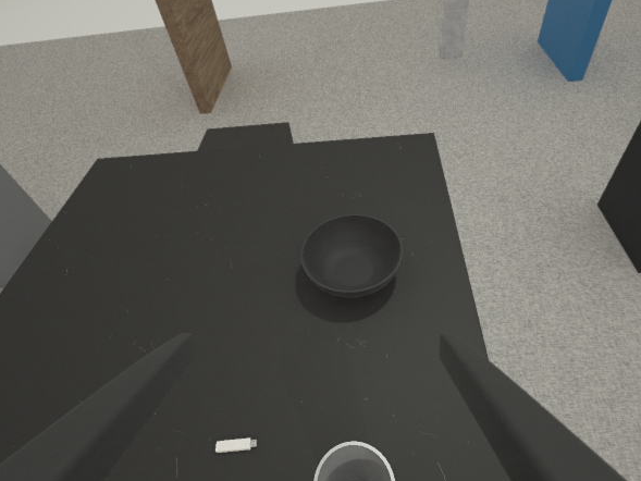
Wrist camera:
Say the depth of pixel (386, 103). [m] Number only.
2.679
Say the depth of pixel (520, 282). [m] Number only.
1.605
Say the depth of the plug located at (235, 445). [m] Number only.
0.461
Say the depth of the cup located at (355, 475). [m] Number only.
0.408
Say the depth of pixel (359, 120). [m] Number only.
2.587
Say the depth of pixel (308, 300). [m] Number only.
0.590
